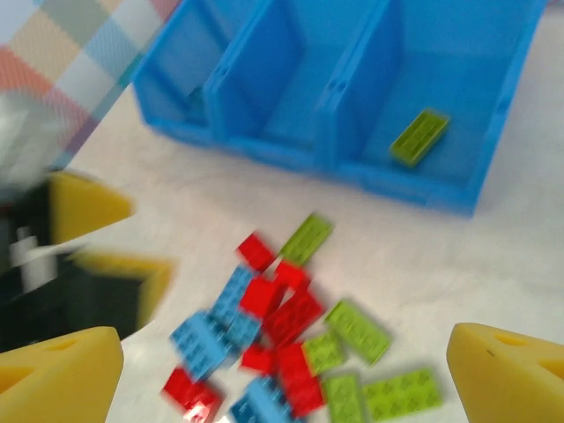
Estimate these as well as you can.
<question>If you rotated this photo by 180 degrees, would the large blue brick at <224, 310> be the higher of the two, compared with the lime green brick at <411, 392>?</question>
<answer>No</answer>
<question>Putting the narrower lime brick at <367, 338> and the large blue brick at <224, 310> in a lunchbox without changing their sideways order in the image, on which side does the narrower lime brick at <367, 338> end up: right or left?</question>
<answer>Right</answer>
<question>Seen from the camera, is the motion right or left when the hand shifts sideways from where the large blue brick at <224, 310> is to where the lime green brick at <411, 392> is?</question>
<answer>Right</answer>
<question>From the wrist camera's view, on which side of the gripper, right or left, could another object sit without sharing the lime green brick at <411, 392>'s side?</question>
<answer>Left</answer>
